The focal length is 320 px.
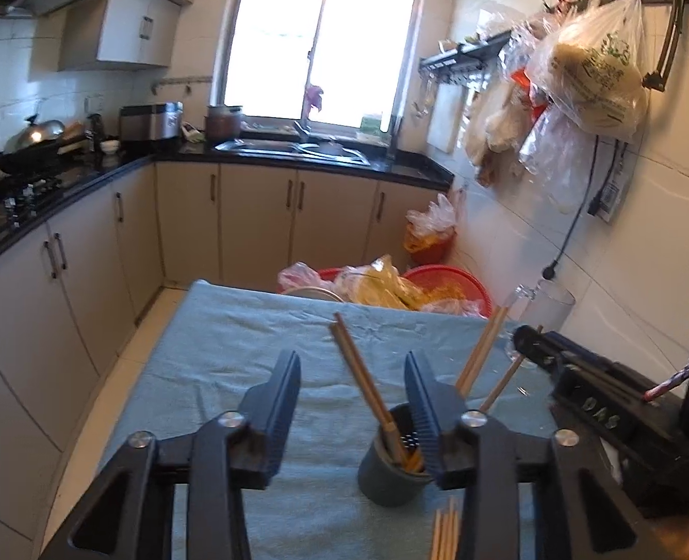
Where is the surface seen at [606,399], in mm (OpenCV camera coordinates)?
(113, 53, 94)

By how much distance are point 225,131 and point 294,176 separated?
59.6 centimetres

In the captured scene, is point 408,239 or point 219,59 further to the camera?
point 219,59

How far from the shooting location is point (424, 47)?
147.5 cm

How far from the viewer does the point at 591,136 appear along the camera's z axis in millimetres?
504

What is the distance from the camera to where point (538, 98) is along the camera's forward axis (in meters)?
0.583

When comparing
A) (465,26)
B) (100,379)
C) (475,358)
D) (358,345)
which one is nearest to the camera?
(475,358)

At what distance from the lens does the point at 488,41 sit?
776 millimetres

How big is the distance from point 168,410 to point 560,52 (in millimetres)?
844

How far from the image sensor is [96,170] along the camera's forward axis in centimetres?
93.9

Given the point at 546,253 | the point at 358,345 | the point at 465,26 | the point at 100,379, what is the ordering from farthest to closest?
the point at 465,26, the point at 100,379, the point at 546,253, the point at 358,345

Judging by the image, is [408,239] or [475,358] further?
[408,239]

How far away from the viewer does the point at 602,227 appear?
52.1 cm

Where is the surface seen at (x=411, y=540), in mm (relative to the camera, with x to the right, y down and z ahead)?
(68, 273, 243)

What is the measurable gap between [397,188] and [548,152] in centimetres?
86.5

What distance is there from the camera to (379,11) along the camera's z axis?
4.657 feet

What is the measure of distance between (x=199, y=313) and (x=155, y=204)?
1.211 metres

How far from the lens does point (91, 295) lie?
3.002ft

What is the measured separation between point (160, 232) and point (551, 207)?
5.597ft

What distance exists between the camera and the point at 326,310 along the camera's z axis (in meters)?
0.562

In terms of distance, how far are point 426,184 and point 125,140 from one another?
1.495m

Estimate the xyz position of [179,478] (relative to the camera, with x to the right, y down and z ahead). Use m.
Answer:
(-0.047, 0.056, 0.068)
